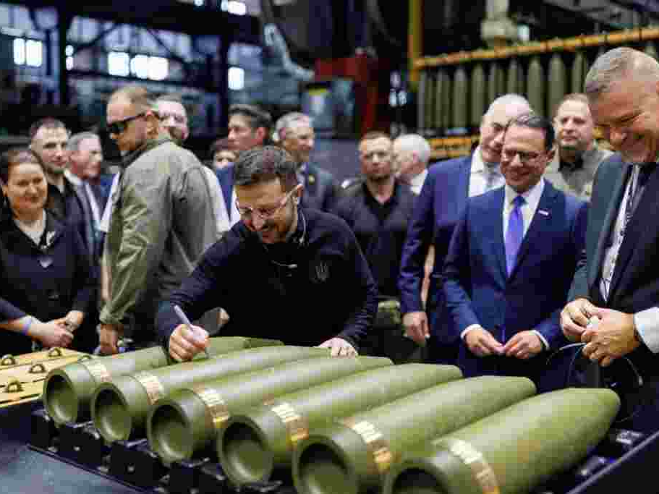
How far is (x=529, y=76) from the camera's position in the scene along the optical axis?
7590 mm

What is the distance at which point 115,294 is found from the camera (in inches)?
126

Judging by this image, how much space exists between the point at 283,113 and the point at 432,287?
9.68m

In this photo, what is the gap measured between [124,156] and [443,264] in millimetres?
1418

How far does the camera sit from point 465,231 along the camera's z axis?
2.75m

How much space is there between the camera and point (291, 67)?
11.6 meters

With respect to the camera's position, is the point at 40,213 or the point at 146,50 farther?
the point at 146,50

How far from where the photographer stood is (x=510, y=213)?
2670mm

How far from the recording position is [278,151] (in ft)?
7.22

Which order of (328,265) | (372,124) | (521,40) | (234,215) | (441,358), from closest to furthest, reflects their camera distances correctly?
1. (328,265)
2. (441,358)
3. (234,215)
4. (521,40)
5. (372,124)

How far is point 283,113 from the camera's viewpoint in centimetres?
1291

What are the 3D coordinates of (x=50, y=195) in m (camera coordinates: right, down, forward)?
(-1.44, -0.26, 4.21)

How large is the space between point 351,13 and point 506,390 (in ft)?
32.3

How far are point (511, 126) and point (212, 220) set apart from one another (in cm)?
133

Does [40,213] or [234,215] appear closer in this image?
[40,213]

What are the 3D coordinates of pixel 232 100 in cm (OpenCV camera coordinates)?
(-169, -257, 1423)

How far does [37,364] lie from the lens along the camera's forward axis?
2.24 meters

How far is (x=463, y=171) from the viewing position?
3274 mm

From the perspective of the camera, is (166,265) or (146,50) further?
(146,50)

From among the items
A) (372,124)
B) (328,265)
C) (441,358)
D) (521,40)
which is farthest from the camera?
(372,124)

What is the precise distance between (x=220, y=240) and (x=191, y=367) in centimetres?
76

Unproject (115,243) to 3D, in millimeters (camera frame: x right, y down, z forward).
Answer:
(-886, -15, 3373)

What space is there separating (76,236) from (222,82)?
1093 centimetres
